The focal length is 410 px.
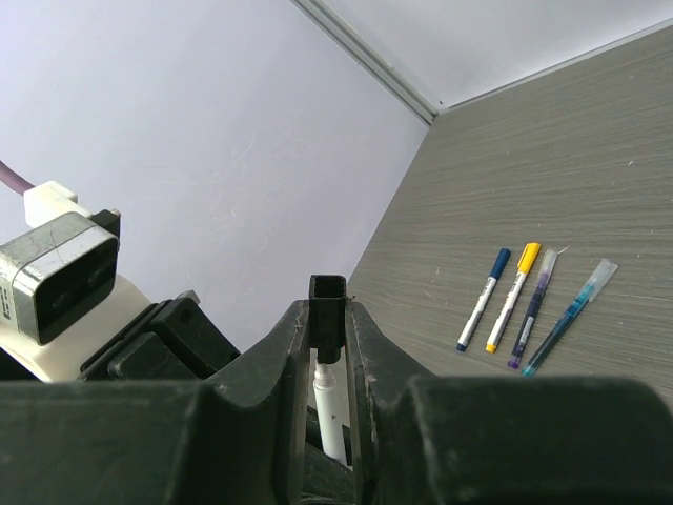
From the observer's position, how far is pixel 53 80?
0.652 m

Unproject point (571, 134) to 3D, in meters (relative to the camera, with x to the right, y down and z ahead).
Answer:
(0.319, -0.163, 0.543)

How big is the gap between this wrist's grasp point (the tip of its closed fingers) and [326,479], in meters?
0.082

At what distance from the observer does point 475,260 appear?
22.13 inches

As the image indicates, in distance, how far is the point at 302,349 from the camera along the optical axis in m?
0.102

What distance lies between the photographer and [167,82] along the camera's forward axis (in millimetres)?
722

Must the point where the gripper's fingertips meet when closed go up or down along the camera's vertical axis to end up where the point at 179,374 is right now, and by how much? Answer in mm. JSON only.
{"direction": "down", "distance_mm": 35}

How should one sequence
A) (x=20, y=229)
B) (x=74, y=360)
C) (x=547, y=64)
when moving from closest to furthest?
(x=74, y=360) < (x=20, y=229) < (x=547, y=64)

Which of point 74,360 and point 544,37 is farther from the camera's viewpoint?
point 544,37

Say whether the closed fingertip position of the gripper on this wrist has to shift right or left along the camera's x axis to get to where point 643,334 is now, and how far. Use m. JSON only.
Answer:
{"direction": "right", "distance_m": 0.268}

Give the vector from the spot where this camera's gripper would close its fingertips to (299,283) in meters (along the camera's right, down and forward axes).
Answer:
(-0.062, 0.035, 0.691)

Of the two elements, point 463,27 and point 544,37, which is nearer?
point 544,37

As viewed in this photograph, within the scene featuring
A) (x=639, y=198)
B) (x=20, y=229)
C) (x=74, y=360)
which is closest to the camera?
(x=74, y=360)

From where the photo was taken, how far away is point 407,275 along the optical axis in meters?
0.676

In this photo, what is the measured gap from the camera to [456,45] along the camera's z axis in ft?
2.463

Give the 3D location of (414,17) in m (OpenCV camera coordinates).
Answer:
(0.151, -0.433, 0.739)

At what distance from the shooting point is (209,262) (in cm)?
76.6

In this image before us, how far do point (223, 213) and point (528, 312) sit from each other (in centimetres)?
54.8

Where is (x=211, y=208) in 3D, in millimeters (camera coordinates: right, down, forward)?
(-220, -90, 763)

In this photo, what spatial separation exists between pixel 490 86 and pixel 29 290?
0.841 metres

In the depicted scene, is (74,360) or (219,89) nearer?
(74,360)

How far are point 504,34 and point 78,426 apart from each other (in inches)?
31.92

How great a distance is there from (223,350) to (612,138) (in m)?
0.513

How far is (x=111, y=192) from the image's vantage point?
69.4cm

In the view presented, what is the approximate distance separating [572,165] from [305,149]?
0.489 meters

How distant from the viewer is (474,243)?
583 millimetres

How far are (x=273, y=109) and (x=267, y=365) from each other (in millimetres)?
787
